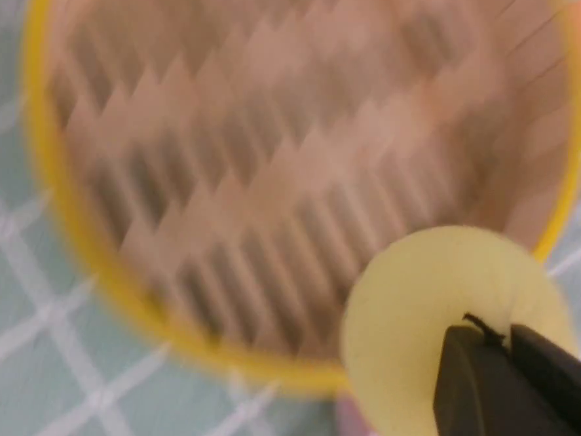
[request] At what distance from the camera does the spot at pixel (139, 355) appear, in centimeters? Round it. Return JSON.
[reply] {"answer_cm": 25}
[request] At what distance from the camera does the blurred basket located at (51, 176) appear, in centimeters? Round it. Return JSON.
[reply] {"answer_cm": 19}
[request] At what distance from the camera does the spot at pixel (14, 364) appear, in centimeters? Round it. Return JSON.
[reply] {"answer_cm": 24}
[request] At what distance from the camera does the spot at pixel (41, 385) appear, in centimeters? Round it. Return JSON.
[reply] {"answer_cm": 24}
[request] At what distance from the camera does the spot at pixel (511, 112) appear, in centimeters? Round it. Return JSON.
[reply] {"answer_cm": 29}
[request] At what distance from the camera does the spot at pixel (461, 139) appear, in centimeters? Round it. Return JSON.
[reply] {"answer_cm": 28}
